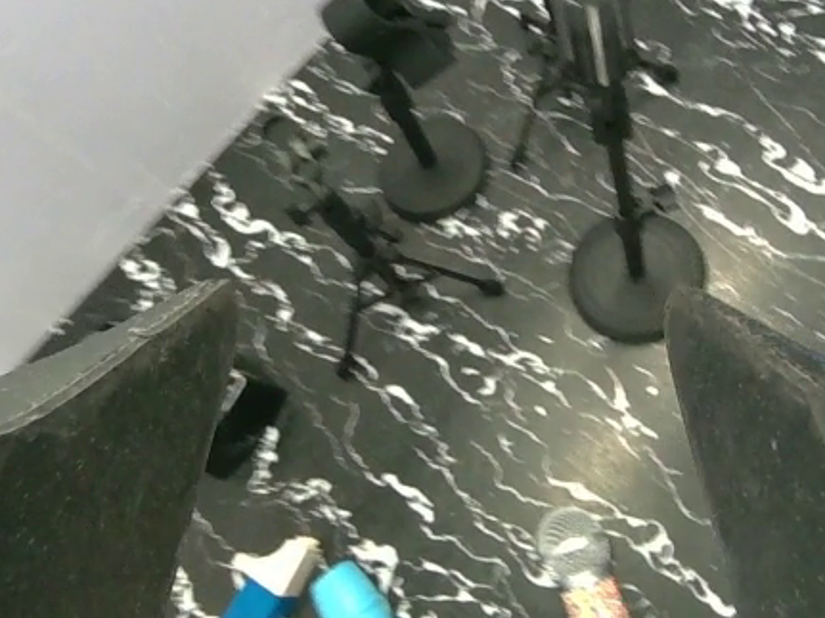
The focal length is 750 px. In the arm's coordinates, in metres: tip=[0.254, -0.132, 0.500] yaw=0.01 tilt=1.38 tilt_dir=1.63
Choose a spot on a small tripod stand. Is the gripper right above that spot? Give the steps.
Small tripod stand: pixel (364, 228)
Spot straight below the gripper: (609, 534)
Gap right in the picture ≈ -0.155 m
Gap up in the picture ≈ 0.205 m
Picture right, in the arm's axes = (cos(yaw), sin(yaw)) = (cos(0.01), sin(0.01)) = (1.000, 0.010)
Picture up, in the arm's axes = (-sin(yaw), cos(yaw)) = (-0.010, 1.000)
Move = gap right * picture right + gap up * picture up = -0.155 * (1.000, 0.010) + 0.205 * (-0.010, 1.000) = (-0.157, 0.203) m
New position = tip + move = (0.254, -0.132) + (-0.157, 0.203) = (0.097, 0.071) m
Length of the move = sqrt((-0.157)^2 + 0.203^2) = 0.257 m
Lined up (within 0.02 m)? 0.257 >= 0.02, so no
